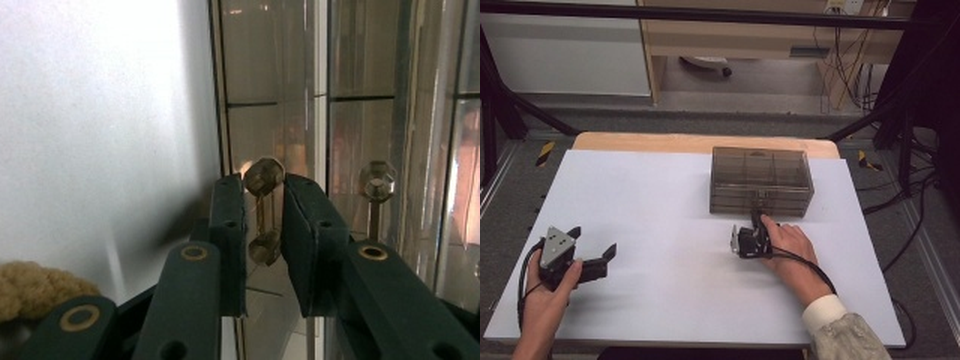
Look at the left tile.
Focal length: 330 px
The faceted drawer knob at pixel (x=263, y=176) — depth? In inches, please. 3.6
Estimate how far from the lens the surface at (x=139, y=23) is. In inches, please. 3.1
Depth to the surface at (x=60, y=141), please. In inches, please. 2.4
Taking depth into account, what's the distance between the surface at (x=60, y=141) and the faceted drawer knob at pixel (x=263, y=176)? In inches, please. 2.0
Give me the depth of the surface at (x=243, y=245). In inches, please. 3.0
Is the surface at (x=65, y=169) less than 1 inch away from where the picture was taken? No
